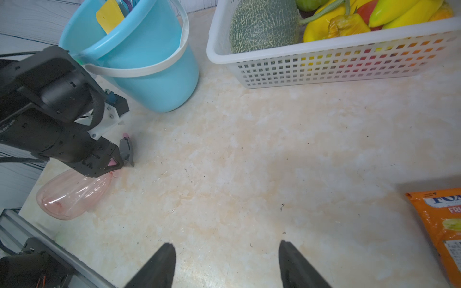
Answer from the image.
Determine whether the basket at column 396, row 52 is positioned to the right of the gripper in the frame.
[A] No [B] Yes
Answer: B
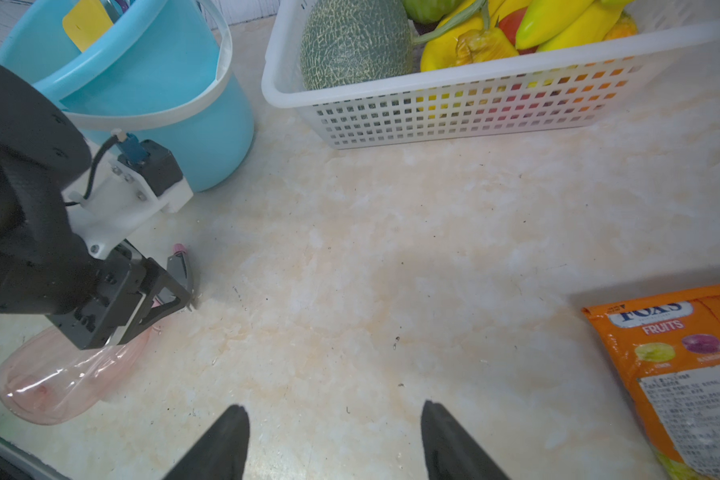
Determine whether the basket at column 558, row 89 is positioned to the right of the gripper in the frame.
[A] Yes [B] No
Answer: A
